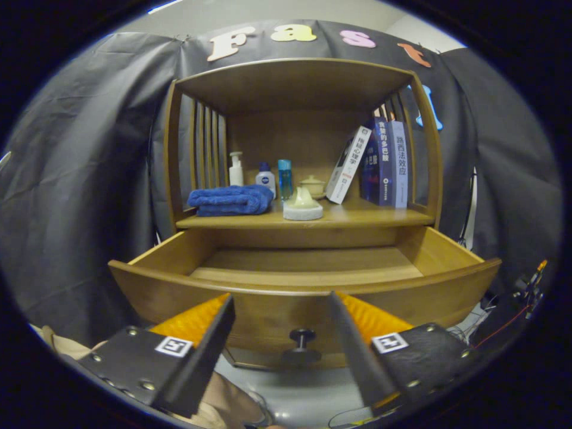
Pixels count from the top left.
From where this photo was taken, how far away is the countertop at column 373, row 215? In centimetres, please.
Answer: 35.1 centimetres
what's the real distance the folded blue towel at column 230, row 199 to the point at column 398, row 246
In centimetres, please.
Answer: 42.3 centimetres
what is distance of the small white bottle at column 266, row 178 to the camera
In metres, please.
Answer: 0.593 metres
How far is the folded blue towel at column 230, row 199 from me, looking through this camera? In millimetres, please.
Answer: 384 millimetres
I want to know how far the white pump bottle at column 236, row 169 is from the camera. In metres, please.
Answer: 0.588 metres
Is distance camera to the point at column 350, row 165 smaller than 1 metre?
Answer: Yes
